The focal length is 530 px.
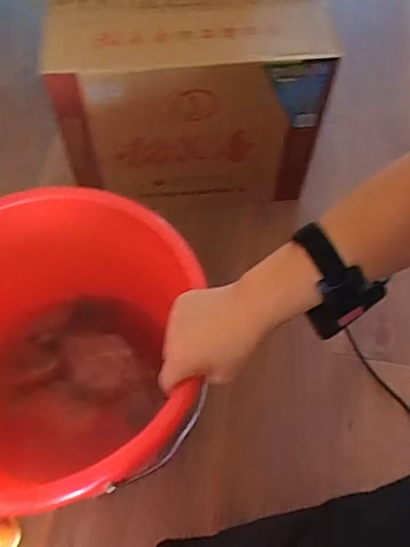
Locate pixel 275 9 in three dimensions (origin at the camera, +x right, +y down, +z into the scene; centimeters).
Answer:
(9.5, -35.9, 70.4)

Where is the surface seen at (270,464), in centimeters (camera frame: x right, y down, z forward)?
(8.4, 24.4, 70.1)

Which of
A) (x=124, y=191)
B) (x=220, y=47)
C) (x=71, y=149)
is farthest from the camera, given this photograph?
(x=124, y=191)

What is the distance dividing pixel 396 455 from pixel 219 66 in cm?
56.6

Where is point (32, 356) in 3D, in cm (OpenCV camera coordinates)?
(-22.1, 10.6, 67.8)

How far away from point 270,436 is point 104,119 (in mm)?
477

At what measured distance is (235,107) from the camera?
71.8cm

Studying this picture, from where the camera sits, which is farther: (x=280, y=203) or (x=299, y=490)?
(x=280, y=203)

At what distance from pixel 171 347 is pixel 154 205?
1.429 ft

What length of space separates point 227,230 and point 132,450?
0.50 metres

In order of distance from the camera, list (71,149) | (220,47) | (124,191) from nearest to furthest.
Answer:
(220,47), (71,149), (124,191)

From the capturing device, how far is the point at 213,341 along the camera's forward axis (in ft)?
1.51

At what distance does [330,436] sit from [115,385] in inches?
11.70

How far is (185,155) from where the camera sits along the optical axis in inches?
31.45

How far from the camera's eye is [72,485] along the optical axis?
16.89 inches

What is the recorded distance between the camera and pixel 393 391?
776 millimetres

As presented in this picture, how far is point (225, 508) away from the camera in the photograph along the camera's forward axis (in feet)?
2.26

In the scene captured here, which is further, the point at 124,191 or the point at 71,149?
the point at 124,191

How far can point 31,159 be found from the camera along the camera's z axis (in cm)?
85.6

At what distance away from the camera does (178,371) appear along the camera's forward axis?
46.8 cm

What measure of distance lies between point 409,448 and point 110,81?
0.63 m

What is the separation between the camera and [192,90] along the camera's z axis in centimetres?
68.5

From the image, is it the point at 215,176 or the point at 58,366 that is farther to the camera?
the point at 215,176
